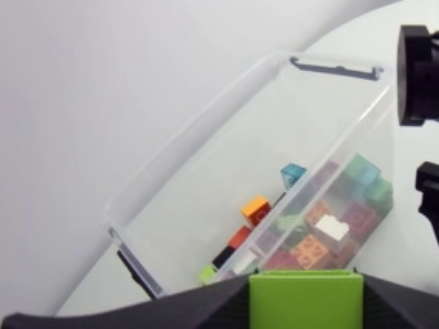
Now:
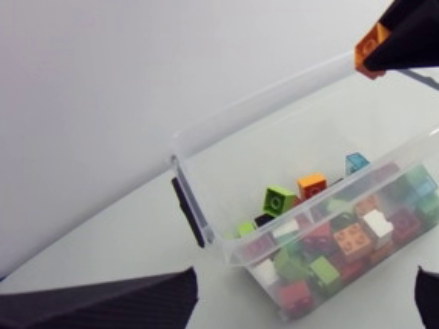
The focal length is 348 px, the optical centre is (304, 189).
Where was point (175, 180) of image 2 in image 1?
[120, 253]
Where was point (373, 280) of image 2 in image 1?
hidden
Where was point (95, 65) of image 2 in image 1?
[13, 156]
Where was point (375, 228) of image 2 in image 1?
[331, 232]
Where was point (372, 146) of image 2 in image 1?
[304, 151]
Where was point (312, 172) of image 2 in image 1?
[252, 198]
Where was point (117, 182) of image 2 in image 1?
[71, 266]
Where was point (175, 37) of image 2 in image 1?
[81, 104]
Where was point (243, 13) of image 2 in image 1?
[140, 59]
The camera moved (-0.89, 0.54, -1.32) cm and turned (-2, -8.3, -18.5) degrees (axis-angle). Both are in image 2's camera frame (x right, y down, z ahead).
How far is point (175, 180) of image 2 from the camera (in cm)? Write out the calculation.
Match in image 1: (120, 253)
Lens distortion: too large to triangulate
Estimated depth ~ 31.6 cm
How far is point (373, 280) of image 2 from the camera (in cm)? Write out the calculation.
Match in image 1: hidden, so can't triangulate
Estimated depth ~ 38.1 cm
